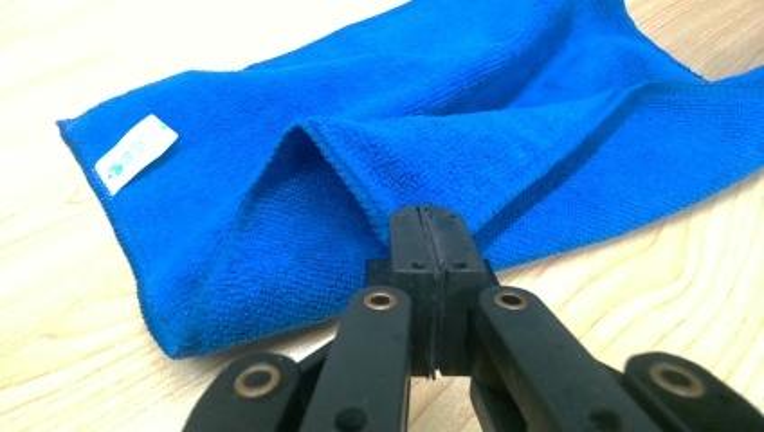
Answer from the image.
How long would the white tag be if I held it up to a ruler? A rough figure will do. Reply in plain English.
In real life, the white tag is about 4 centimetres long.
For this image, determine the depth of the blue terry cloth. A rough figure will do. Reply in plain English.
In this image, the depth of the blue terry cloth is roughly 16 centimetres.
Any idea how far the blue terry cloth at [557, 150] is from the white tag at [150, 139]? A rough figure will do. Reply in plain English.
As the crow flies, the blue terry cloth at [557, 150] to the white tag at [150, 139] is 17 centimetres.
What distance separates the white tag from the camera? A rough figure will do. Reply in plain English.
The camera is separated from the white tag by 17 centimetres.
